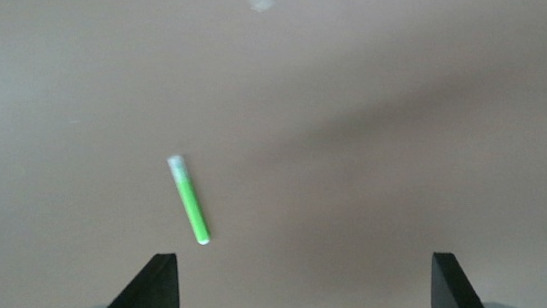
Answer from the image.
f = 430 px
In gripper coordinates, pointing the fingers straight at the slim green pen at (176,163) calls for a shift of 19.3 centimetres to the left and 5.5 centimetres down.
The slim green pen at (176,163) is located 43.5 centimetres from the end effector's fingertips.
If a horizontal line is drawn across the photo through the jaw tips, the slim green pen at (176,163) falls above it.
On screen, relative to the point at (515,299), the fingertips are higher.
